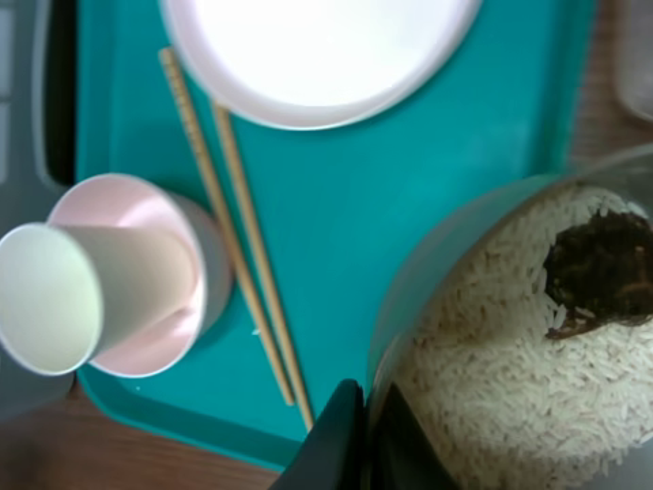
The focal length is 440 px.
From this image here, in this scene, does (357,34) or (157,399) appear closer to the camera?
(357,34)

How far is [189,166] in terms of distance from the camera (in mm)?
296

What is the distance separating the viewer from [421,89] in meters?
0.241

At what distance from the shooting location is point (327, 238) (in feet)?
0.882

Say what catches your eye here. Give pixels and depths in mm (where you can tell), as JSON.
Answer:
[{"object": "dark-brown scrap", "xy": [615, 272]}, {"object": "white cup", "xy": [64, 294], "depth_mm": 235}]

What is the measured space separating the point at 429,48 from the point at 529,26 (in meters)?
0.053

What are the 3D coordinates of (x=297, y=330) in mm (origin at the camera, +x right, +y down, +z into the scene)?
(-17, 54, 282)

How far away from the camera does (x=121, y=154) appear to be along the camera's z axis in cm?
31.5

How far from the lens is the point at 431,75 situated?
23.8cm

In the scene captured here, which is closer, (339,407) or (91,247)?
(339,407)

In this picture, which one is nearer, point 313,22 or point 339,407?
point 339,407

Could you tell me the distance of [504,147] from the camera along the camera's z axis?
22.9cm

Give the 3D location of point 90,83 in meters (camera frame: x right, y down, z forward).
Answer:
(-0.154, -0.106, 0.303)

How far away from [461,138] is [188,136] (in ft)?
0.562

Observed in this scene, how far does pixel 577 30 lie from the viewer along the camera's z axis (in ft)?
0.655

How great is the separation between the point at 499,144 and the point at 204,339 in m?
0.224

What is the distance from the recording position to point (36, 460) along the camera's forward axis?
1.239ft

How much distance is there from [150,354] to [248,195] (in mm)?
115
